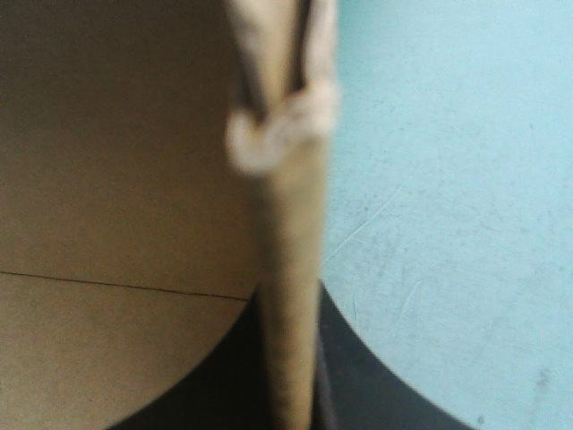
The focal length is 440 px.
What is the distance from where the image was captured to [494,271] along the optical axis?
24.2cm

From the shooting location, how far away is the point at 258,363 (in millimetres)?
78

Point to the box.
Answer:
(116, 179)

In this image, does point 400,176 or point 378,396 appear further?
point 400,176

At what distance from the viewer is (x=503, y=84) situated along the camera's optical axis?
0.954 feet

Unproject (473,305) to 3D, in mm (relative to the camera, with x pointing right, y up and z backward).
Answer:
(99, -58, -235)

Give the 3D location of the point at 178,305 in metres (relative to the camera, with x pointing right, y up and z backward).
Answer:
(-0.053, -0.055, -0.219)

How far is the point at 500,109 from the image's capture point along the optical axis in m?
0.283

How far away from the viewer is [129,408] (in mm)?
211

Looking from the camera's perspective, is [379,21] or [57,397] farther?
[379,21]

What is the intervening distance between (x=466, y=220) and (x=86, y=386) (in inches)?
8.52

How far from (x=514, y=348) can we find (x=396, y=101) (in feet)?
0.514

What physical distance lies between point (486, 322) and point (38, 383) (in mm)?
225

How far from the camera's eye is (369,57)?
0.986 ft

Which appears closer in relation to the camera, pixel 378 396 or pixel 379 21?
pixel 378 396

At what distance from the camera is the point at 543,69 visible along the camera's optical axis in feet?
0.966

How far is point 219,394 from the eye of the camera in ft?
0.221
